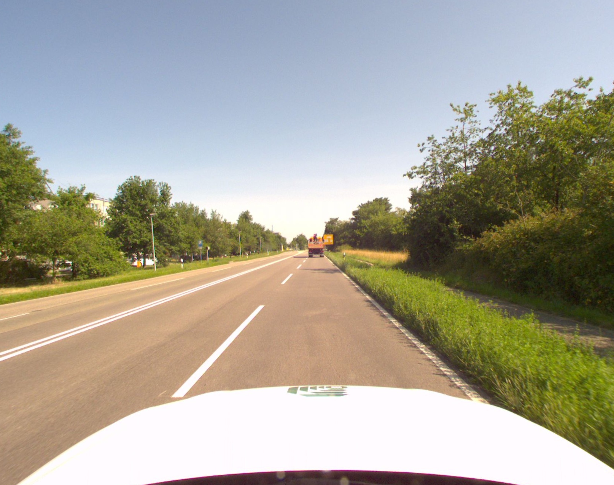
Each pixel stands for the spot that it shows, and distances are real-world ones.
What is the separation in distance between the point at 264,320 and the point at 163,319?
2252 millimetres

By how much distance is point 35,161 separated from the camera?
20.3m

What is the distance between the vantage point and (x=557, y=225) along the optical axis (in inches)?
464

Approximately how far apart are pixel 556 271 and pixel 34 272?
34.8 metres

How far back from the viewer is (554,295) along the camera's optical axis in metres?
9.64

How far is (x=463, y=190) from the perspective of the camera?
19.6 m

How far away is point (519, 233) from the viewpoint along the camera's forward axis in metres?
12.3

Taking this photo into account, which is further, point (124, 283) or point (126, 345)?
point (124, 283)

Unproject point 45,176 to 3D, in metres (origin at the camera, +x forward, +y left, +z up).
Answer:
(19.39, 13.57, 3.38)

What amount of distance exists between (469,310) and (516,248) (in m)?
7.04

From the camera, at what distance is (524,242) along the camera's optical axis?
1193 centimetres

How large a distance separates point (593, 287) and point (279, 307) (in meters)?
7.30

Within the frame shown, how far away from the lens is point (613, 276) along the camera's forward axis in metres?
7.97

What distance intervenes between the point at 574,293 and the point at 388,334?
21.1ft

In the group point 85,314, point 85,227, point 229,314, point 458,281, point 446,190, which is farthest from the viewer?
point 85,227

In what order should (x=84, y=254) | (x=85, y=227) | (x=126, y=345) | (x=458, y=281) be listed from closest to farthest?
(x=126, y=345) < (x=458, y=281) < (x=85, y=227) < (x=84, y=254)

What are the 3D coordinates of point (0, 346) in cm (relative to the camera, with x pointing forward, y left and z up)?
(622, 511, -171)

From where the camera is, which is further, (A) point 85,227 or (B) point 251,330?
(A) point 85,227

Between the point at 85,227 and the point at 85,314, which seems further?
the point at 85,227

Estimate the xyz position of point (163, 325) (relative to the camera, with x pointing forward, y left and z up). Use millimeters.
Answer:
(7578, 2928, -1677)

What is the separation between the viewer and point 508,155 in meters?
17.7

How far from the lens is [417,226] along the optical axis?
68.9ft

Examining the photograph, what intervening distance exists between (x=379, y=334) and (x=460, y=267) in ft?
39.6
